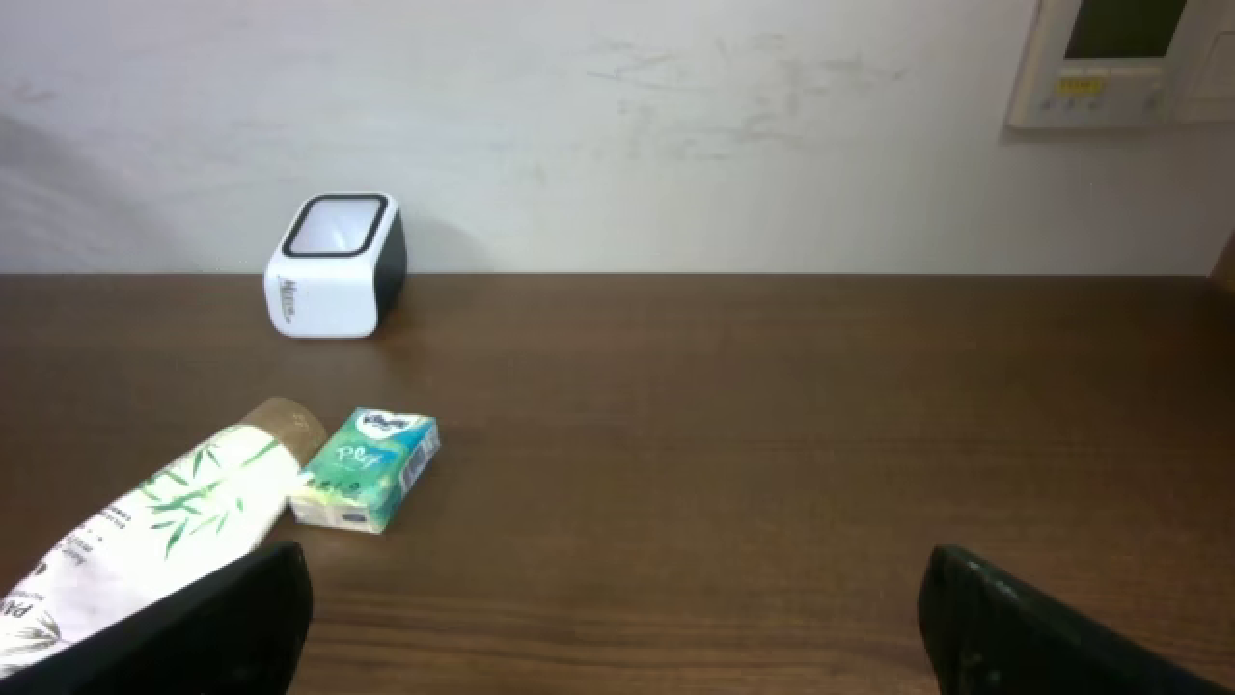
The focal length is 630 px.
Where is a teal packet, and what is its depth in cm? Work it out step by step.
Pixel: (357, 479)
Edges: (326, 525), (400, 415)
Size in pixels = sqrt((400 - 326)^2 + (525 - 415)^2) = 133 px
True size ≈ 7.1 cm
Distance = focal length * true size / size in pixels = 630 * 7.1 / 133 = 33.6 cm
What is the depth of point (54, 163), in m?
0.601
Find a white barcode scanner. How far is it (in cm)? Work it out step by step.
Pixel: (336, 269)
Edges: (269, 265), (406, 265)
Size in pixels = 406 - 269 = 137 px
True size ≈ 11.3 cm
Distance = focal length * true size / size in pixels = 630 * 11.3 / 137 = 52.0 cm
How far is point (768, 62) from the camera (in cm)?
53.0
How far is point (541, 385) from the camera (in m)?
0.453
